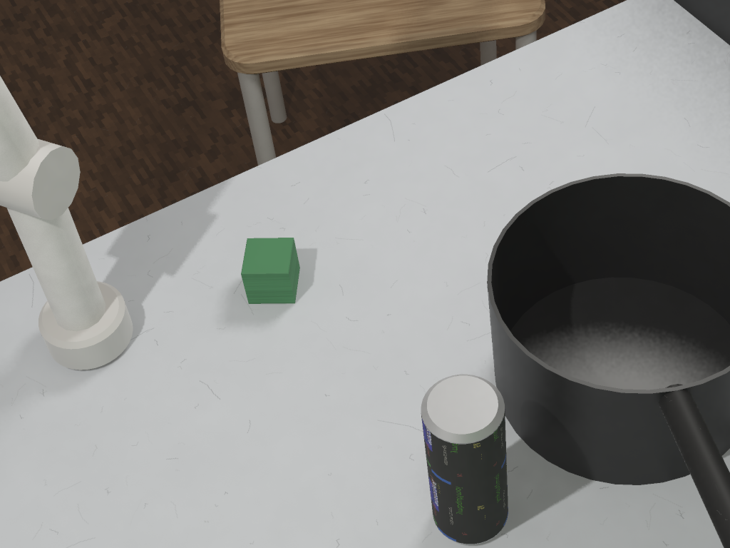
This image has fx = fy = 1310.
sensor-to-cube @ (270, 270) distance ... 105 centimeters
distance between the can @ (466, 457) and the spot at (142, 277) ... 39 centimeters
the pot @ (619, 323) distance from lens ... 102 centimeters
the can @ (466, 457) z-depth ... 83 centimeters
